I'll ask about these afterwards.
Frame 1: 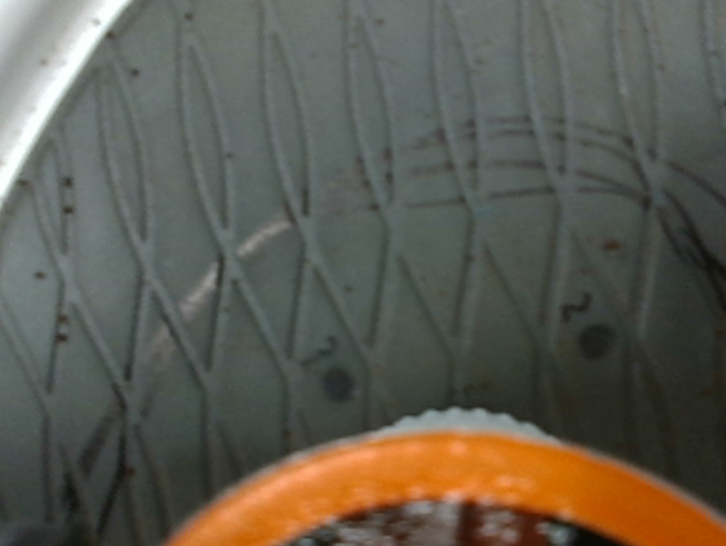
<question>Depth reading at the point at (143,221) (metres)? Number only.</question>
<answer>0.093</answer>
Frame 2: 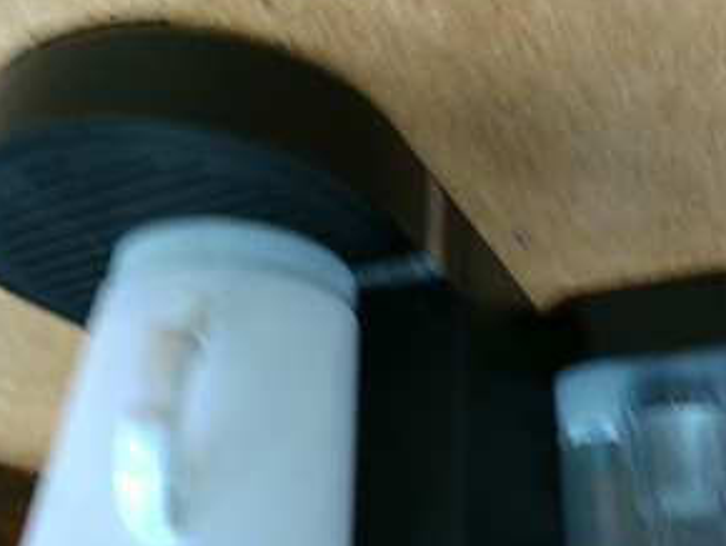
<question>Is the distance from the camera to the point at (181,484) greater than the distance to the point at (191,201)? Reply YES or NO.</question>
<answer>NO</answer>
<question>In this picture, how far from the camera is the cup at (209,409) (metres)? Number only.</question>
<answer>0.160</answer>
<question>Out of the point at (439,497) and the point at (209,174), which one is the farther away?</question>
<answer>point at (439,497)</answer>
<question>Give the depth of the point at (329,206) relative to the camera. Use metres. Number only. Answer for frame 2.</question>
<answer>0.176</answer>
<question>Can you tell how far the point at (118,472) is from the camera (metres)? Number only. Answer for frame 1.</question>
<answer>0.095</answer>
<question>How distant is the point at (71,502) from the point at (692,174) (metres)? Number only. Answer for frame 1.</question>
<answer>0.083</answer>
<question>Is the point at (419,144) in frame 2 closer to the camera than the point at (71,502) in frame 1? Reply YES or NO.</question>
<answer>NO</answer>
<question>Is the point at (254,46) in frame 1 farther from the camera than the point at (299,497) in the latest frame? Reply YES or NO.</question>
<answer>NO</answer>
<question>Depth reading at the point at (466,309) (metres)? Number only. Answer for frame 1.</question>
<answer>0.088</answer>
